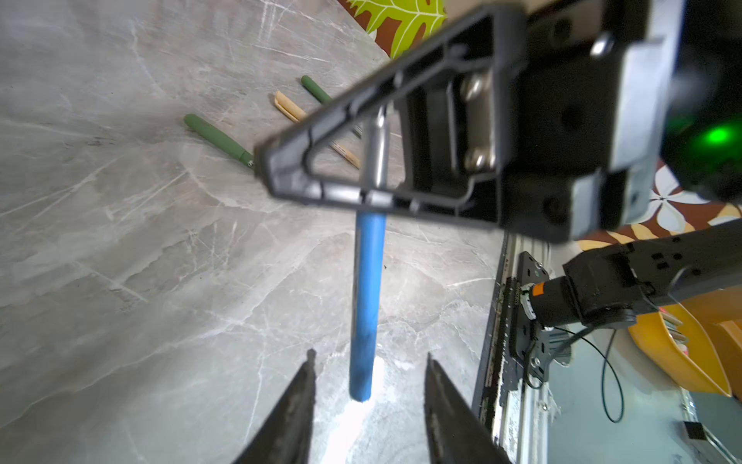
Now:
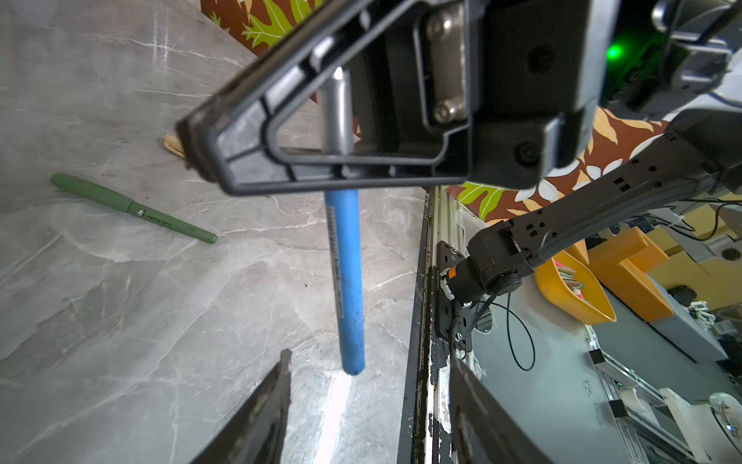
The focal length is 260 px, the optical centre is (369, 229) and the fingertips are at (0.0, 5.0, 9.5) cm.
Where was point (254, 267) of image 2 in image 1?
[340, 237]
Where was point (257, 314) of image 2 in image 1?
[338, 284]
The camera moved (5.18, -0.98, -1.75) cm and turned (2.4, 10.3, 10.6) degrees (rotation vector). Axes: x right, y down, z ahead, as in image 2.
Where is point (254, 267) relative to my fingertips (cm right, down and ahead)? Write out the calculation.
Match in image 1: (340, 237)
Lens distortion: small
Without the rotation = (340, 237) rotated by (-2.4, -10.3, -10.6) degrees = (294, 258)
Parallax in x = 294 - 254 = 40 px
Pixels from centre = 294 - 369 = -75 px
Depth = (focal length * move right - pixels from centre * move ahead) / parallax = (260 * 5.18 - (-75) * (-1.75)) / 40 = (1346.8 - 131.25) / 40 = 1215.55 / 40 = 30.4 cm
Right of the camera ≈ -13.4 cm
Down from the camera ≈ 4.2 cm
Offset = (right, down, depth) - fingertips = (-13.4, 4.2, 30.4) - (0.0, 5.0, 9.5) = (-13.4, -0.8, 20.9) cm
Between the fingers? no
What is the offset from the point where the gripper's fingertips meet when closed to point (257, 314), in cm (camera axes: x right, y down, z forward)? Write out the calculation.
Match in image 1: (338, 284)
Lens distortion: small
Without the rotation = (338, 284) rotated by (-2.4, -10.3, -10.6) degrees = (301, 307)
Parallax in x = 301 - 257 = 44 px
Pixels from centre = 301 - 369 = -68 px
Depth = (focal length * move right - pixels from centre * move ahead) / parallax = (260 * 5.18 - (-68) * (-1.75)) / 44 = (1346.8 - 119) / 44 = 1227.8 / 44 = 27.9 cm
Right of the camera ≈ -12.1 cm
Down from the camera ≈ 8.5 cm
Offset = (right, down, depth) - fingertips = (-12.1, 8.5, 27.9) - (0.0, 5.0, 9.5) = (-12.1, 3.5, 18.4) cm
Between the fingers? no
